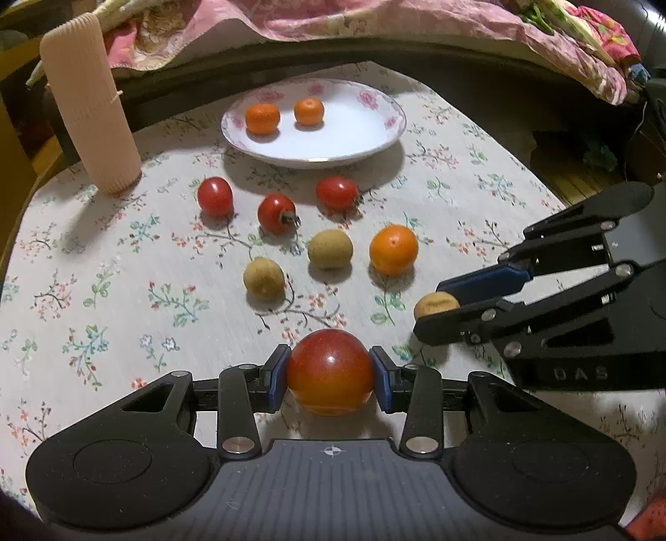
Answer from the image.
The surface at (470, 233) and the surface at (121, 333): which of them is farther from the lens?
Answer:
The surface at (470, 233) is more distant.
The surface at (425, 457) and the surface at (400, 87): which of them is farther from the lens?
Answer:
The surface at (400, 87) is more distant.
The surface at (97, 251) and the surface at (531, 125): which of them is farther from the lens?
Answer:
The surface at (531, 125) is more distant.
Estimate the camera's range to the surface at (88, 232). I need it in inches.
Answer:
That's 8.8 inches.
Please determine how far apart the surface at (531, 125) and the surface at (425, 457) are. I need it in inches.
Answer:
Straight line: 31.3 inches.
